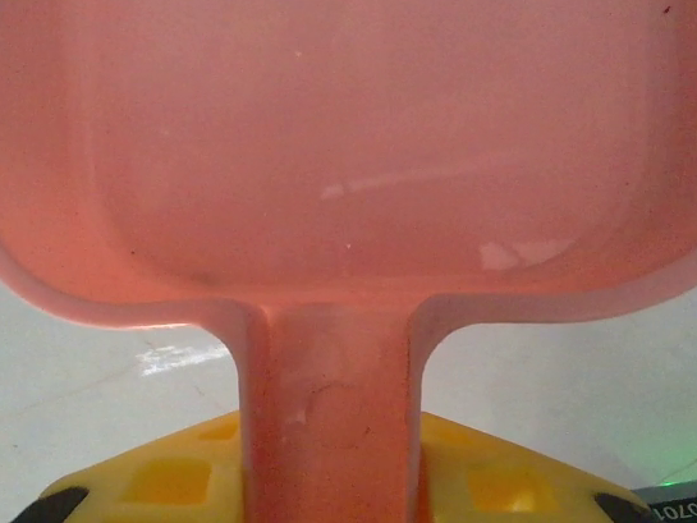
[request] Need depth of the spot at column 127, row 512 from the camera.
1. 3.6 cm
2. 6.2 cm
3. 10.8 cm
[reply] 2
[request] Range to the spot at column 37, row 242?
1. 4.0 cm
2. 12.4 cm
3. 5.9 cm
4. 8.5 cm
[reply] 4
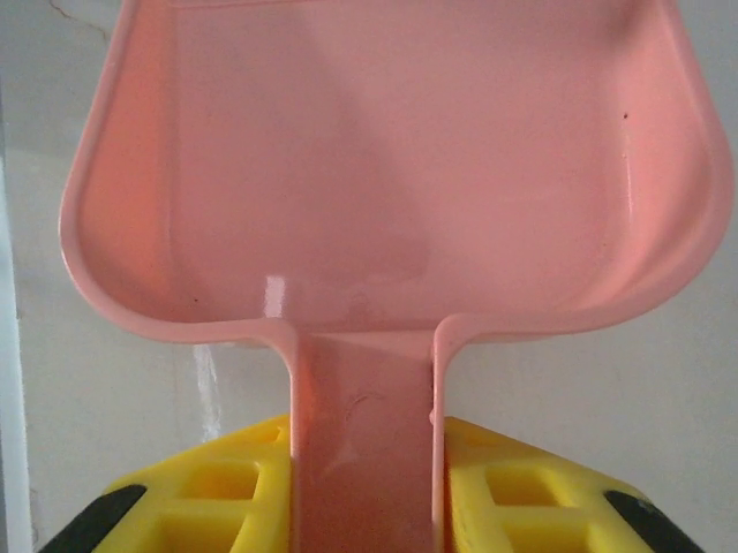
[request] Need depth of the spot at column 534, row 218 from the camera.
1. 11.2 cm
2. 7.8 cm
3. 16.2 cm
4. 23.5 cm
[reply] 1
[request] Range to the spot at column 205, row 143?
1. 5.8 cm
2. 27.4 cm
3. 59.8 cm
4. 12.6 cm
[reply] 4
